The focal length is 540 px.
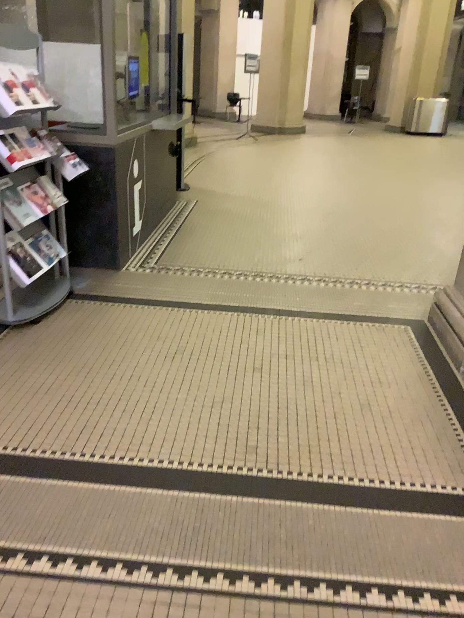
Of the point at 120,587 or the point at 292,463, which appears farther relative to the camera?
the point at 292,463

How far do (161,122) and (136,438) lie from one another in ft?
11.3

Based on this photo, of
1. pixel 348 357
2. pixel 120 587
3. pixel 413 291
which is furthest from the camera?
pixel 413 291

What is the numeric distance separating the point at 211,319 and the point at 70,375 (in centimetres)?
100

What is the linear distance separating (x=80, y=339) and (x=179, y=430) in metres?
1.01

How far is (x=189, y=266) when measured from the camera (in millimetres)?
4312

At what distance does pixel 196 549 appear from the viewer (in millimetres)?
1777

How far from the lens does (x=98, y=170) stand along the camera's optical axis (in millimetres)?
3930

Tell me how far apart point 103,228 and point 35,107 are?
126 cm

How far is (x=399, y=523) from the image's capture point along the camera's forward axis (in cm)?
191

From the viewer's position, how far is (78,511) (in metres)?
1.89

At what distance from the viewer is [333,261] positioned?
15.0 feet

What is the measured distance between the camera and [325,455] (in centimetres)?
224

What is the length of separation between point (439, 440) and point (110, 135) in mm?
2941

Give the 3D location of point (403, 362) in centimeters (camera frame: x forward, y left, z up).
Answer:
(303, -97, -30)

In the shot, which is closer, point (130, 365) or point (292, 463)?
point (292, 463)

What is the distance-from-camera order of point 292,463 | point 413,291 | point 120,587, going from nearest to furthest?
point 120,587, point 292,463, point 413,291

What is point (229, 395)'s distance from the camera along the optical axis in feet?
8.64

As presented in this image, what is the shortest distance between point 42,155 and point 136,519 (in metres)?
2.15

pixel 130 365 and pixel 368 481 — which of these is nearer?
pixel 368 481

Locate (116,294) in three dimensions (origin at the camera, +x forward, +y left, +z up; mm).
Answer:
(3707, 802, 101)

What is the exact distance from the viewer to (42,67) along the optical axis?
3355 millimetres

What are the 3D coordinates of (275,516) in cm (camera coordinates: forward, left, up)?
(193, -16, -75)
